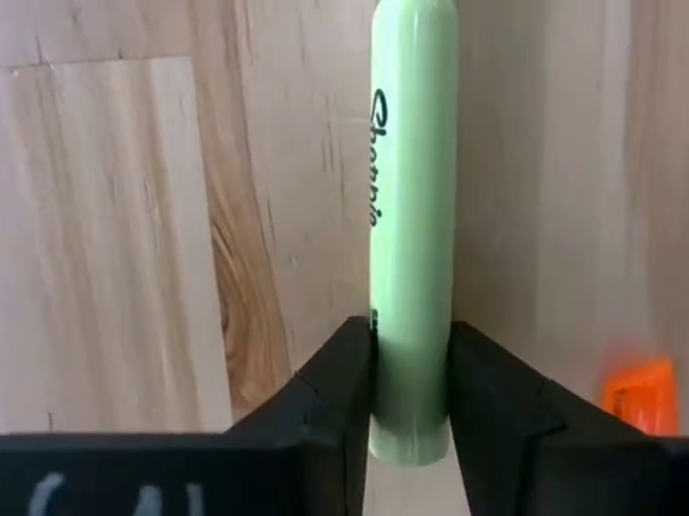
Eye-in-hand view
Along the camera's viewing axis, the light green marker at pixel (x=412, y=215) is 79 mm out.
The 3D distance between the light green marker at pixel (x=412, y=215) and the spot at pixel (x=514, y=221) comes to 18 mm.
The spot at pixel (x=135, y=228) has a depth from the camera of 85 mm.
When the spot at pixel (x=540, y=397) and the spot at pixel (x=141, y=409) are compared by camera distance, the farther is the spot at pixel (x=141, y=409).
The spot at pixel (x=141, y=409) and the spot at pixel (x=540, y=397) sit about 73 mm from each other.
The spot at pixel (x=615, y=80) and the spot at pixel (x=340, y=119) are 45 mm apart.
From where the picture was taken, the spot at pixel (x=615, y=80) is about 73 mm away.
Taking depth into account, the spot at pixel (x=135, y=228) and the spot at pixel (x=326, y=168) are 36 mm apart.
